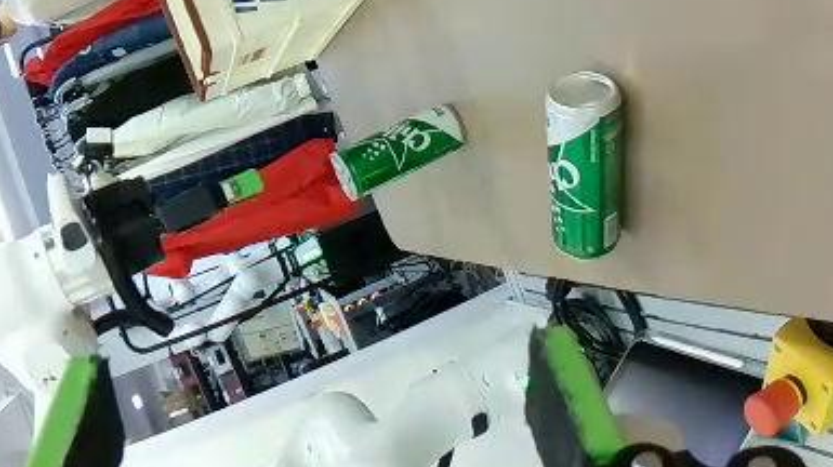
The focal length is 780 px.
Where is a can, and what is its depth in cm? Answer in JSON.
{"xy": [583, 102], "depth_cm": 52.2}
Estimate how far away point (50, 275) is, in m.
0.67
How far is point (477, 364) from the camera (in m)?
1.09
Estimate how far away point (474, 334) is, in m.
2.19
